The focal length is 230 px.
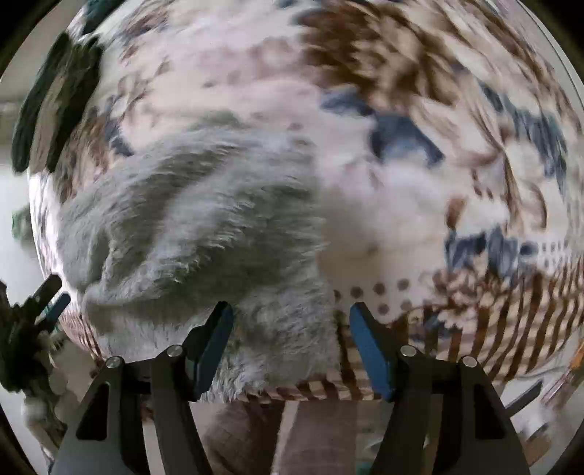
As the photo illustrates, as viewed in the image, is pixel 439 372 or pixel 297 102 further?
pixel 297 102

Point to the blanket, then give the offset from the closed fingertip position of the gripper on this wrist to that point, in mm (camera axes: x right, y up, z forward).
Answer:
(255, 73), offset (-37, 212, 48)

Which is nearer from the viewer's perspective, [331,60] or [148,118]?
[331,60]

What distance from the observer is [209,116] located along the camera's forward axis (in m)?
0.200

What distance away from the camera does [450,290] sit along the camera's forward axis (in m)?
0.178

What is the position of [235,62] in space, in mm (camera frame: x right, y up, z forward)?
(-59, 198, 178)

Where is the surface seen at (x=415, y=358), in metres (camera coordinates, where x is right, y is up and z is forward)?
(0.046, -0.039, 0.071)

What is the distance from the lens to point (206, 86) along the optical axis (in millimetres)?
193

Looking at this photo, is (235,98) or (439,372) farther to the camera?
(235,98)

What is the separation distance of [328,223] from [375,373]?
5.53 inches

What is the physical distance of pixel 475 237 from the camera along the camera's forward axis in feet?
0.527

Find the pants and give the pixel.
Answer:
(190, 227)

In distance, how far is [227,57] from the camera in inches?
7.00

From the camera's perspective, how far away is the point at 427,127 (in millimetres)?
152

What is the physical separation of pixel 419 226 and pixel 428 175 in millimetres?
45

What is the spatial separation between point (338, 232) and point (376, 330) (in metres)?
0.118

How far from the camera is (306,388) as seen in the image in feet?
0.836

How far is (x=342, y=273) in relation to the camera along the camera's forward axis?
20.8cm

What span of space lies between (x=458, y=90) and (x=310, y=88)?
0.141 metres
